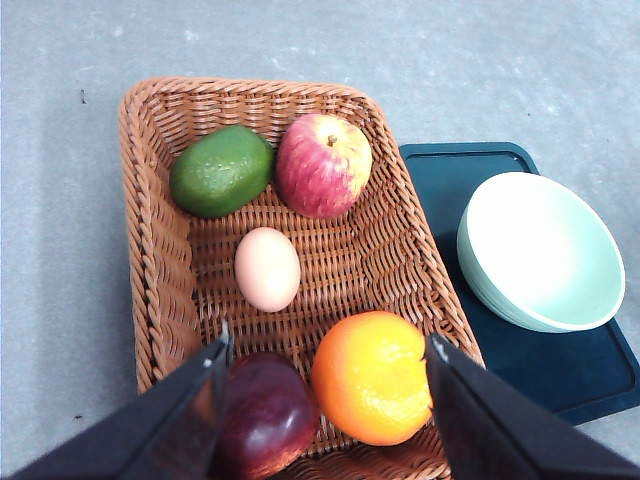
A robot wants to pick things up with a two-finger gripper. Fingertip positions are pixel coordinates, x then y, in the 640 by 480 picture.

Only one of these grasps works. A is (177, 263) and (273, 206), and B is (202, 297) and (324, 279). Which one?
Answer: B

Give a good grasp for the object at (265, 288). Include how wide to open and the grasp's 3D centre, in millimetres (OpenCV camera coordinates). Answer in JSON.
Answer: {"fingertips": [[219, 289], [305, 266]], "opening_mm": 65, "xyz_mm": [-49, 27, 323]}

